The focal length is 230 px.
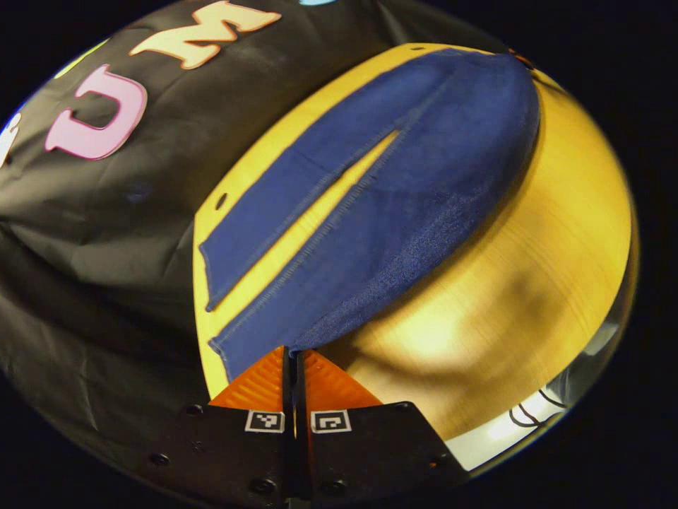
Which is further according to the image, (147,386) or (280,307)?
(147,386)

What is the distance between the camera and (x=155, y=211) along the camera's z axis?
1.615ft

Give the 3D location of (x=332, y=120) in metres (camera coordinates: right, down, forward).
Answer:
(0.000, -0.267, 0.336)

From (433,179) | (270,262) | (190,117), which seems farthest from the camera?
(190,117)

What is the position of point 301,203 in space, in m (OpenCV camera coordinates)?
(-0.047, -0.075, 0.284)

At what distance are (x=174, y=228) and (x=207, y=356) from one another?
1.701 feet

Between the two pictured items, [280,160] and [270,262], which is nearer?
[270,262]

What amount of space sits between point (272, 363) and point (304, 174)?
0.29 meters

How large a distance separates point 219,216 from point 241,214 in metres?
0.15

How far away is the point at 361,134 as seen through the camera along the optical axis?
0.909 feet

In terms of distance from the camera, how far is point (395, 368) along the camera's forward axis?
142 mm

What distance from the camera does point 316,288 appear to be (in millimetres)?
209

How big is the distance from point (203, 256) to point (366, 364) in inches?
15.90

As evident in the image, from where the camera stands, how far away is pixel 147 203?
0.46 m

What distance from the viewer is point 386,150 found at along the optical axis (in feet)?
0.76

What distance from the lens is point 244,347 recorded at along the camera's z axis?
0.737ft

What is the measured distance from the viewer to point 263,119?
0.49 metres

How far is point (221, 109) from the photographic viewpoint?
406 millimetres

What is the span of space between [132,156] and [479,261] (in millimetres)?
709

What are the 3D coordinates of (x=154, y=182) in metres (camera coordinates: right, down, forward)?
(-0.491, -0.233, 0.436)

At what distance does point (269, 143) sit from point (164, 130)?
286 millimetres

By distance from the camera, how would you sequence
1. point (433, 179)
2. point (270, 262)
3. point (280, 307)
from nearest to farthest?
point (433, 179) → point (280, 307) → point (270, 262)

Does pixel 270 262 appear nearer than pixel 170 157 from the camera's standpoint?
Yes
